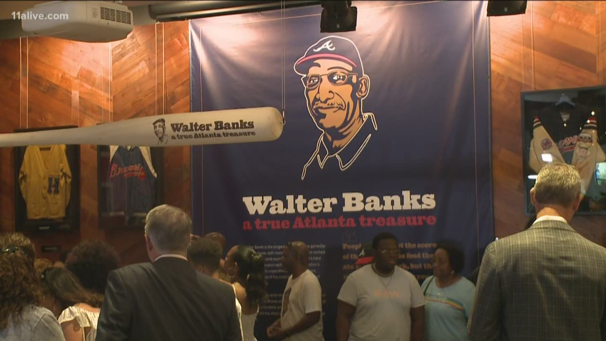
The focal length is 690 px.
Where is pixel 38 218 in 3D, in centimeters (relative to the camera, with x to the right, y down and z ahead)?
(-259, 47, 672)

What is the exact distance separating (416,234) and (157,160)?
8.20ft

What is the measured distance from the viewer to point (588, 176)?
5262 mm

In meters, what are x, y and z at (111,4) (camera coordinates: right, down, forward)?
(-1.40, -1.21, 5.03)

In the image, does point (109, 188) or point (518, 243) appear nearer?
point (518, 243)

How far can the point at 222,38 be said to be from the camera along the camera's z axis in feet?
21.0

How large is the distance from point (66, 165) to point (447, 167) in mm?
3663

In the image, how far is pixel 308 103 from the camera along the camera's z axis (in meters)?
6.13

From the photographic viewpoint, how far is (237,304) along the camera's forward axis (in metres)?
4.01

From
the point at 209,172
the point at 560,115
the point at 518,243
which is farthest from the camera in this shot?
the point at 209,172

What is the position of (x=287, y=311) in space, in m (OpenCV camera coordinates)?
(-0.12, 1.15, 5.61)

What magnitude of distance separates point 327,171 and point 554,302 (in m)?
3.55

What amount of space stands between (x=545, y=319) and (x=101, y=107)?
5262 mm

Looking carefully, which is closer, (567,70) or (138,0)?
(567,70)

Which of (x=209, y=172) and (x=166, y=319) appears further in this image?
(x=209, y=172)

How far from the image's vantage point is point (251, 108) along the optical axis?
5.42m

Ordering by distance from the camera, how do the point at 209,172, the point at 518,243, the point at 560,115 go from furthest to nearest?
the point at 209,172 > the point at 560,115 > the point at 518,243

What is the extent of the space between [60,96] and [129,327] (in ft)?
16.0

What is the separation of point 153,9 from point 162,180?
1.66 metres

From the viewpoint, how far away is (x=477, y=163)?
220 inches

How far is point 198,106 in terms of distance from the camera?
6.42 meters

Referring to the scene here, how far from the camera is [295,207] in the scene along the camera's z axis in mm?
6113

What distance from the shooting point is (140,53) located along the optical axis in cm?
671
